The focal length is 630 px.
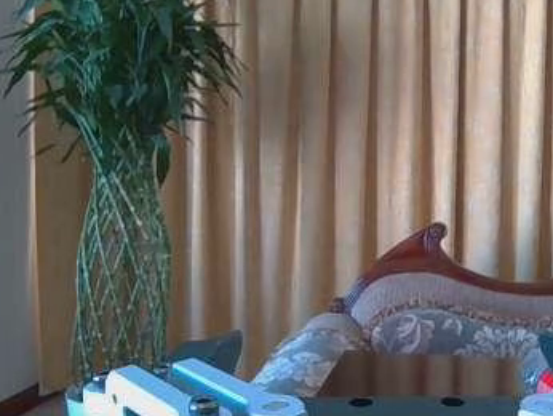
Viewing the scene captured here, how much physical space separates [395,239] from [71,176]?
145.5 centimetres

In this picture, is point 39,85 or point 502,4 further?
point 39,85

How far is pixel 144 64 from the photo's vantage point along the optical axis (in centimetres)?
201.0

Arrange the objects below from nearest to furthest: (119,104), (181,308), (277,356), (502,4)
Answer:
1. (277,356)
2. (119,104)
3. (502,4)
4. (181,308)

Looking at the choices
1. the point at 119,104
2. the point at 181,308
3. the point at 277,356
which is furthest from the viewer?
the point at 181,308

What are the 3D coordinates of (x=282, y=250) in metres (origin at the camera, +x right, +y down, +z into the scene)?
(0.030, 0.180, 2.714)

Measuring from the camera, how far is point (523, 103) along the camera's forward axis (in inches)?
93.83

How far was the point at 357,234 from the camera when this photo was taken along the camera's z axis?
261.6 cm

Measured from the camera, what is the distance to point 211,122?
2.584 meters

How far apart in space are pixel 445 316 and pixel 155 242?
0.978 m

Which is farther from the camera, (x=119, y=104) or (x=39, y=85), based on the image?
(x=39, y=85)

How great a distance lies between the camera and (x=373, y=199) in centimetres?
261.0

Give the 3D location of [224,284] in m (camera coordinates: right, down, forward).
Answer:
(-0.216, 0.327, 2.775)

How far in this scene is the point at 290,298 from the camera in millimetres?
2727

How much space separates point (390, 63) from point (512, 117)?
53.9 cm

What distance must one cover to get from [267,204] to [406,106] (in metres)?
0.714

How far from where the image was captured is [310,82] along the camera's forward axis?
8.611 ft

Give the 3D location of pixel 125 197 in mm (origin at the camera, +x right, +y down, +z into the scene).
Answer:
(-473, -34, 2086)

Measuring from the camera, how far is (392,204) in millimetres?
2561

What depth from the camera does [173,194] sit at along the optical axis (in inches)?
110.53

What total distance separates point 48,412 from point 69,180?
1013 mm

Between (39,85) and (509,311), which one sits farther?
(39,85)

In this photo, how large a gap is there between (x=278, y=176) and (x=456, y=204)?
2.463 feet
